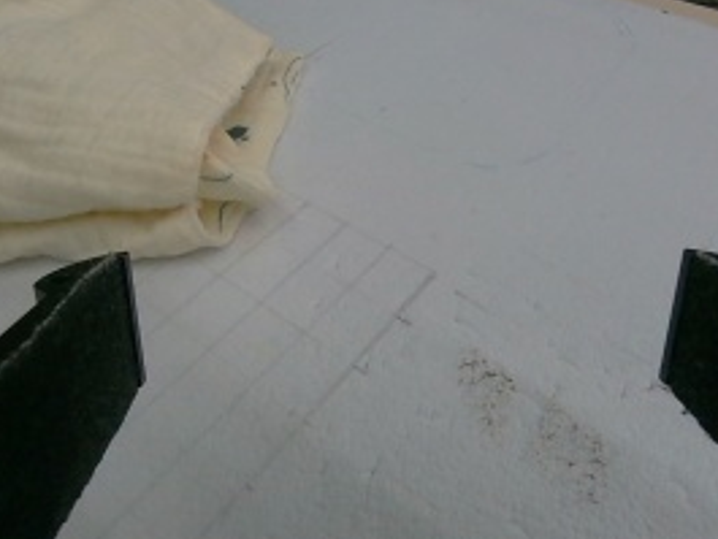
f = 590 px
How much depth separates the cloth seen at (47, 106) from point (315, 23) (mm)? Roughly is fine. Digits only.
134
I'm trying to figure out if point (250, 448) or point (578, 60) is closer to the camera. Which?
point (250, 448)
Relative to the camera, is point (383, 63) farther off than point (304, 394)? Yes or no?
yes
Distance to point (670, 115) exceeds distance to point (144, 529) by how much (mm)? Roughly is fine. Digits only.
129
